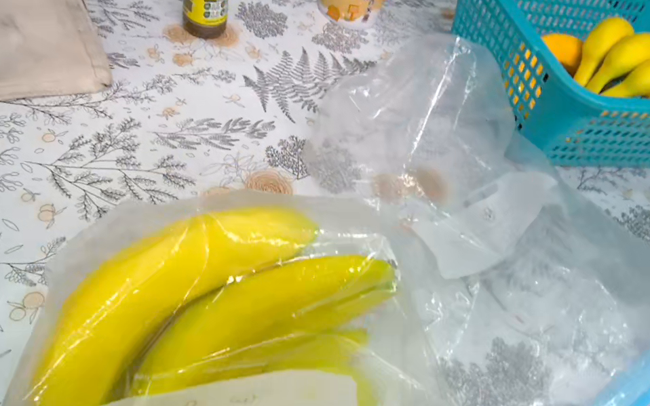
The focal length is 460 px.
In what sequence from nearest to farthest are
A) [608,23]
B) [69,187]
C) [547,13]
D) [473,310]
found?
[69,187] → [473,310] → [608,23] → [547,13]

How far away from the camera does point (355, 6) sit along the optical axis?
1.707ft

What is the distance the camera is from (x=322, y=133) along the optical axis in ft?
1.393

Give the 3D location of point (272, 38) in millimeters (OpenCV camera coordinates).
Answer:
(-58, -164, 490)

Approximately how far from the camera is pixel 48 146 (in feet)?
1.083

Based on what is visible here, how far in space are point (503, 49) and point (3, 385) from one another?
47.9 cm

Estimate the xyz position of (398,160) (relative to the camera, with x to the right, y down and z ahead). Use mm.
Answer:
(65, -36, 431)

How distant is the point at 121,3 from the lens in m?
0.453

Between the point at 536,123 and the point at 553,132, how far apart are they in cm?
1.7

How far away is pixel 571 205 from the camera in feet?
1.422

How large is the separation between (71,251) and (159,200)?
7.4cm

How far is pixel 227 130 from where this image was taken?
1.290ft

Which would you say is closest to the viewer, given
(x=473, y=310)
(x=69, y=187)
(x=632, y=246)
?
(x=69, y=187)

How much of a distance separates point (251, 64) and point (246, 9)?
9.0 cm

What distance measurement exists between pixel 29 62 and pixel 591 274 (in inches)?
19.09

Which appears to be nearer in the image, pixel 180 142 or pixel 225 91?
pixel 180 142

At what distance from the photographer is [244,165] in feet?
1.236

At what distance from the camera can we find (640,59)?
48.8 centimetres

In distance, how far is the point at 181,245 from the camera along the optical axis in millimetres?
193

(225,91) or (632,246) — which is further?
(632,246)

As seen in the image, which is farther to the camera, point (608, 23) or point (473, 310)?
point (608, 23)

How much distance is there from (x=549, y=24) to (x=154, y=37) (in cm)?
48.2

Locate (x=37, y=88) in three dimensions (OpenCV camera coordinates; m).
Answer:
(-0.232, -0.086, 0.348)
